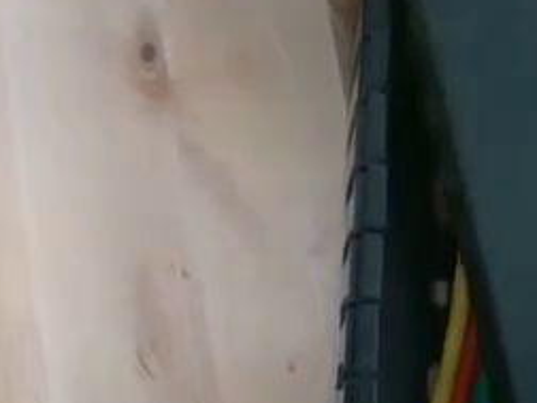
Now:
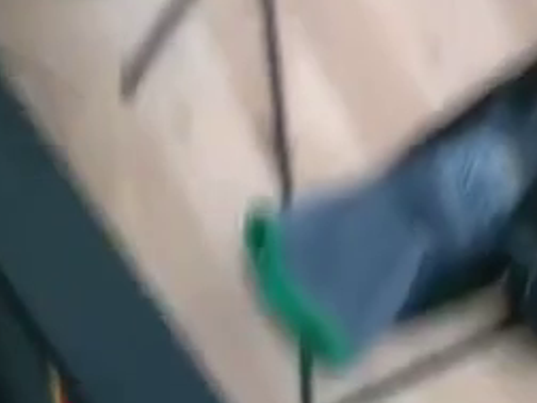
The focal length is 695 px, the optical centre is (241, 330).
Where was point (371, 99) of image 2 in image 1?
out of view
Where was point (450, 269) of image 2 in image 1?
out of view
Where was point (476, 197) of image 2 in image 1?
out of view
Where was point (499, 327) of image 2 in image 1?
out of view
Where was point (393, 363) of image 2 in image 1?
out of view
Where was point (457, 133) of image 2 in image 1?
out of view
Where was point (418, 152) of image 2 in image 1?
out of view
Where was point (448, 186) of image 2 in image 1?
out of view
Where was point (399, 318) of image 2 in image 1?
out of view
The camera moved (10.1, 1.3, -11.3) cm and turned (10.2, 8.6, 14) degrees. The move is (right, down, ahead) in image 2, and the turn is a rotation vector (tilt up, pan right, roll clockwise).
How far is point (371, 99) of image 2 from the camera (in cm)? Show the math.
Same point in image 1: out of view, so can't triangulate
Estimated depth: about 33.9 cm
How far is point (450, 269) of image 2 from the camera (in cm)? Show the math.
Same point in image 1: out of view, so can't triangulate
Estimated depth: about 29.6 cm
